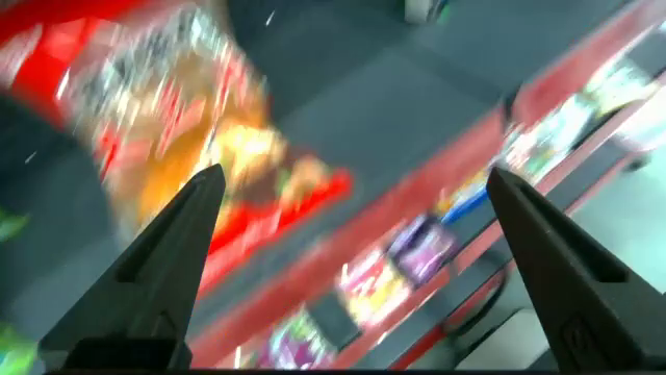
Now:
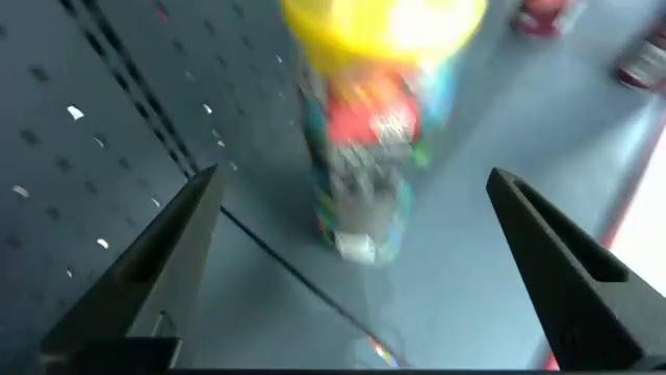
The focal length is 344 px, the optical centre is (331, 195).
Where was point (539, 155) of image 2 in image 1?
out of view
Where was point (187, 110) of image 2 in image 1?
out of view
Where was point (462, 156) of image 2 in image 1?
out of view
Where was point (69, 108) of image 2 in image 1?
out of view
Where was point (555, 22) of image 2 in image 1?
out of view
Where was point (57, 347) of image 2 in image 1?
on the gripper
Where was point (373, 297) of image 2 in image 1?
[433, 33]
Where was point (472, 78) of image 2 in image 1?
out of view
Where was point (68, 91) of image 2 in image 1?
out of view
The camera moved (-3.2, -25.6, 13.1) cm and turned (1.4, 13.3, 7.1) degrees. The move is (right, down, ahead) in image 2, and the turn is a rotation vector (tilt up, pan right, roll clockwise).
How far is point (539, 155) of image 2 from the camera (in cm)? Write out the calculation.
Match in image 1: out of view, so can't triangulate
Depth ≈ 32.5 cm
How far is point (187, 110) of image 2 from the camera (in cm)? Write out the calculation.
Match in image 1: out of view, so can't triangulate
Depth ≈ 25.9 cm
